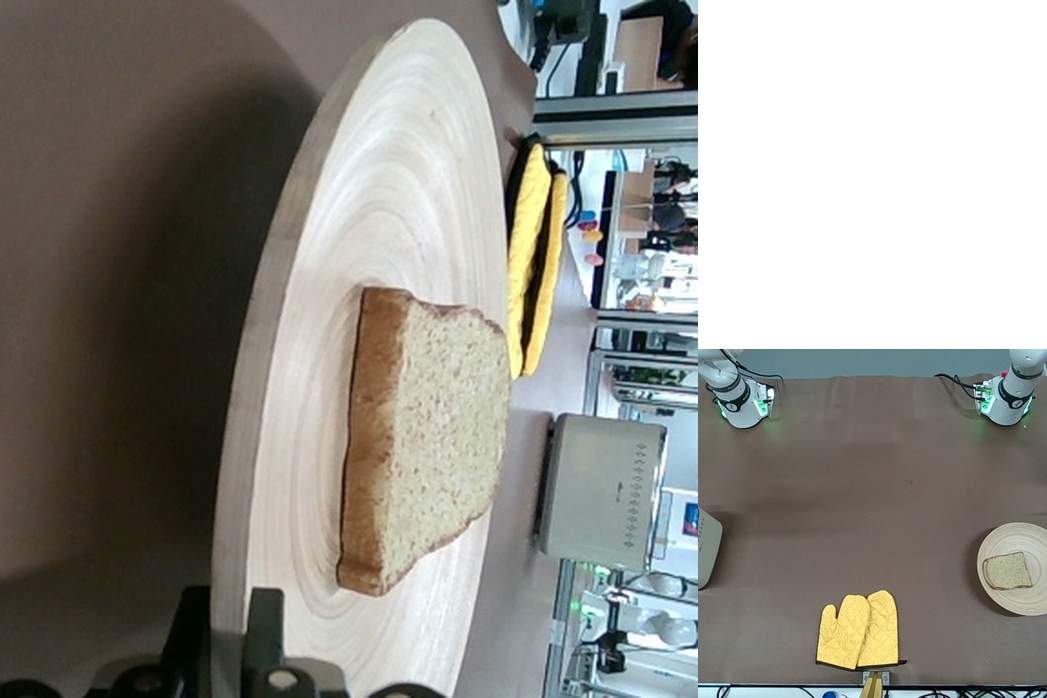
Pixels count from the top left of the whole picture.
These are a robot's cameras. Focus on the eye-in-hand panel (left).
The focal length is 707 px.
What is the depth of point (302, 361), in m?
0.199
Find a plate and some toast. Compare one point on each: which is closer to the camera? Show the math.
Plate: at (315, 418), depth ~ 20.8 cm
Toast: at (424, 437), depth ~ 24.1 cm
Depths: 20.8 < 24.1
Closer: plate
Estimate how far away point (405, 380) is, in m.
0.225
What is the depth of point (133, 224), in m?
0.202
